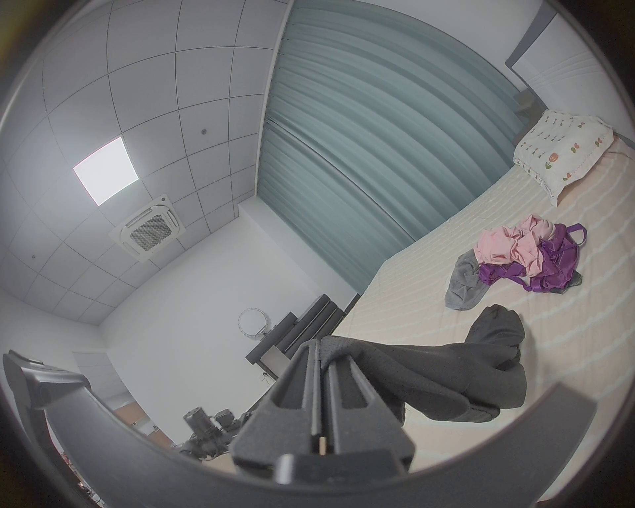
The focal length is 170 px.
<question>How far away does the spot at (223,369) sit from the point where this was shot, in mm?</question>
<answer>roughly 2246 millimeters</answer>
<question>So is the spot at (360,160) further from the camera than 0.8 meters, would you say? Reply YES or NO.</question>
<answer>YES</answer>
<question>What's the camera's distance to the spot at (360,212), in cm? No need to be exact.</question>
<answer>roughly 204 centimeters</answer>
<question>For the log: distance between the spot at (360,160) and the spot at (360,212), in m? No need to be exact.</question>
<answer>roughly 0.62 meters</answer>
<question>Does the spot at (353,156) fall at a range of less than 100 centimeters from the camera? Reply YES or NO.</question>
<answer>NO</answer>
